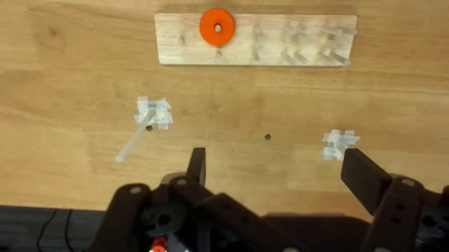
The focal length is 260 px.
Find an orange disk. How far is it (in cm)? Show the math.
Position in the image: (208, 33)
Opposite edges: (201, 19), (233, 35)
Size in the image = sqrt((233 - 201)^2 + (35 - 19)^2) = 36 px
Physical size ≈ 3.7 cm
Distance = focal length * physical size / size in the image = 260 * 3.7 / 36 = 26.7 cm
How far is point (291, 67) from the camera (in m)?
0.30
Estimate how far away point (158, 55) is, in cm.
28.9
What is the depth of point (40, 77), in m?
0.31
